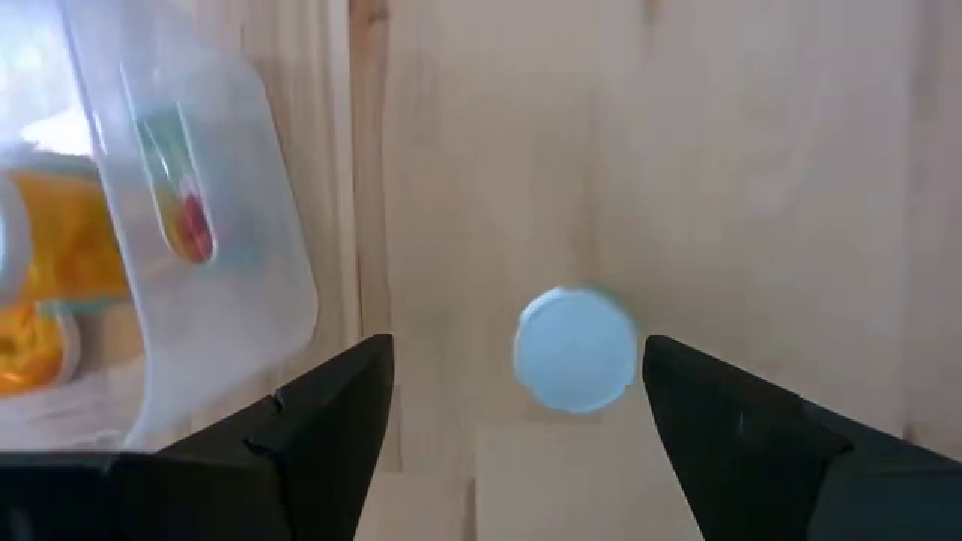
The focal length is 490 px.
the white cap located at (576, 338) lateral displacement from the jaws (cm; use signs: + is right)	1.0
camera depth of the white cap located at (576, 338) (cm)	10.4
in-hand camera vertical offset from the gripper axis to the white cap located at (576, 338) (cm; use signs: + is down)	-0.7
